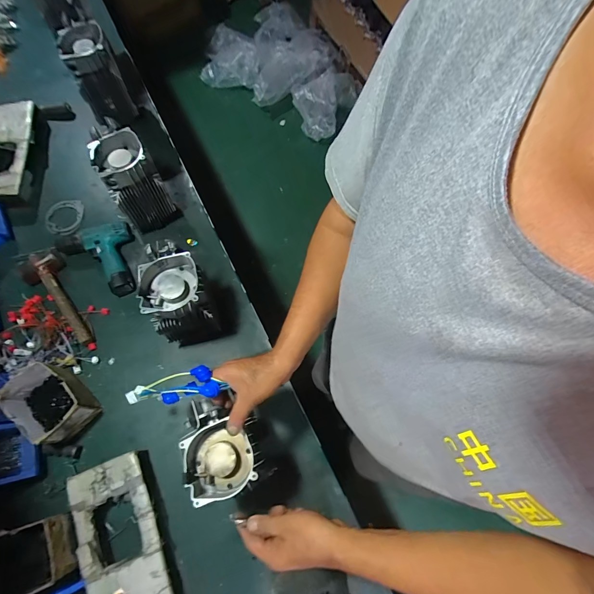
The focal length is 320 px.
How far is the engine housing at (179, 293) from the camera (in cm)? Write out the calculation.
Edges: (156, 241), (192, 344)
Actual size ≈ 23.7 cm
Size in pixels = √((192 − 156)² + (344 − 241)²) = 109 px
Depth = focal length × actual size / size in pixels = 320 × 23.7 / 109 = 69.6 cm
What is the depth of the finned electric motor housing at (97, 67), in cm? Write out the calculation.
Edges: (72, 24), (123, 126)
Actual size ≈ 32.1 cm
Size in pixels = √((123 − 72)² + (126 − 24)²) = 114 px
Depth = focal length × actual size / size in pixels = 320 × 32.1 / 114 = 90.1 cm
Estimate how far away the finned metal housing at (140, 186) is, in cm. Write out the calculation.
Edges: (104, 134), (161, 229)
Actual size ≈ 27.3 cm
Size in pixels = √((161 − 104)² + (229 − 134)²) = 111 px
Depth = focal length × actual size / size in pixels = 320 × 27.3 / 111 = 78.7 cm
